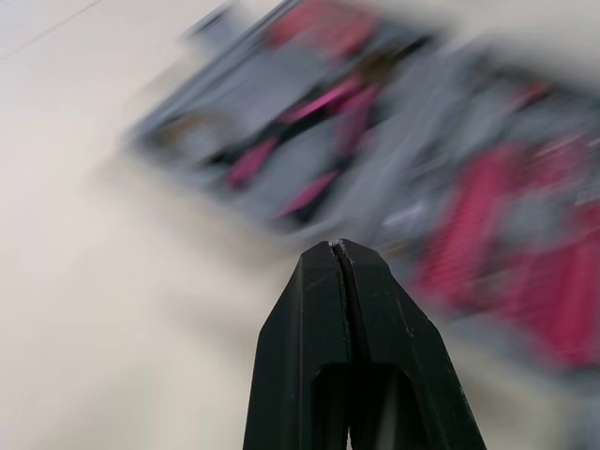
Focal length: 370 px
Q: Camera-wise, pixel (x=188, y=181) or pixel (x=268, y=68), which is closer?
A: Pixel (x=188, y=181).
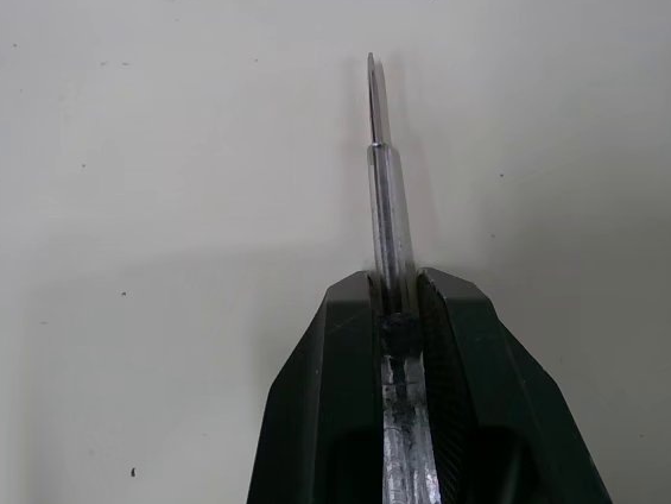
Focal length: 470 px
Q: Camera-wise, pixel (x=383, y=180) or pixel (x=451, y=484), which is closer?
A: Pixel (x=451, y=484).
